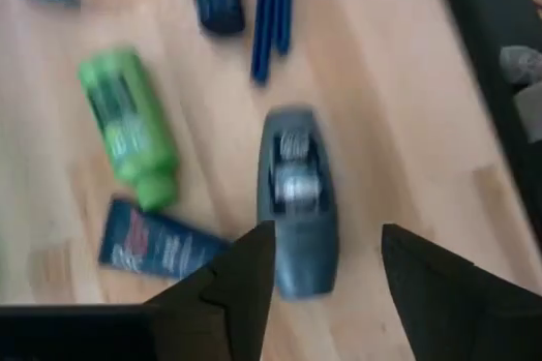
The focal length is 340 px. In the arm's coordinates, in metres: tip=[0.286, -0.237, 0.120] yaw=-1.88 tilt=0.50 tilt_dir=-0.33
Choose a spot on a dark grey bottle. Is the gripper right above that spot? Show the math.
Dark grey bottle: at (296, 212)
Where the gripper would land: (317, 233)
Error right in the image: about -0.011 m
Error up in the image: about 0.011 m
Image right, in the arm's axes = (cos(yaw), sin(yaw)) = (cos(-1.88), sin(-1.88)) = (-0.304, -0.953)
Image up, in the arm's axes = (-sin(yaw), cos(yaw)) = (0.953, -0.304)
Move = error right * image right + error up * image up = -0.011 * (-0.304, -0.953) + 0.011 * (0.953, -0.304) = (0.014, 0.007) m
New position = tip + move = (0.286, -0.237) + (0.014, 0.007) = (0.300, -0.230) m
Distance to move = sqrt(0.014^2 + 0.007^2) = 0.016 m
Lined up (within 0.02 m)? 0.016 < 0.02, so yes
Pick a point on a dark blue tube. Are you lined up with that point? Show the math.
Dark blue tube: at (156, 242)
Where the gripper would land: (317, 233)
Error right in the image: about -0.096 m
Error up in the image: about -0.005 m
Image right, in the arm's axes = (cos(yaw), sin(yaw)) = (cos(-1.88), sin(-1.88)) = (-0.304, -0.953)
Image up, in the arm's axes = (-sin(yaw), cos(yaw)) = (0.953, -0.304)
Move = error right * image right + error up * image up = -0.096 * (-0.304, -0.953) + (-0.005) * (0.953, -0.304) = (0.024, 0.093) m
New position = tip + move = (0.286, -0.237) + (0.024, 0.093) = (0.310, -0.144) m
Distance to move = sqrt(0.024^2 + 0.093^2) = 0.096 m
Lined up (within 0.02 m)? 0.096 >= 0.02, so no
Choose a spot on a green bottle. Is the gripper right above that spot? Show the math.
Green bottle: at (125, 123)
Where the gripper would land: (317, 233)
Error right in the image: about -0.112 m
Error up in the image: about 0.065 m
Image right, in the arm's axes = (cos(yaw), sin(yaw)) = (cos(-1.88), sin(-1.88)) = (-0.304, -0.953)
Image up, in the arm's axes = (-sin(yaw), cos(yaw)) = (0.953, -0.304)
Move = error right * image right + error up * image up = -0.112 * (-0.304, -0.953) + 0.065 * (0.953, -0.304) = (0.096, 0.087) m
New position = tip + move = (0.286, -0.237) + (0.096, 0.087) = (0.382, -0.150) m
Distance to move = sqrt(0.096^2 + 0.087^2) = 0.130 m
Lined up (within 0.02 m)? 0.130 >= 0.02, so no
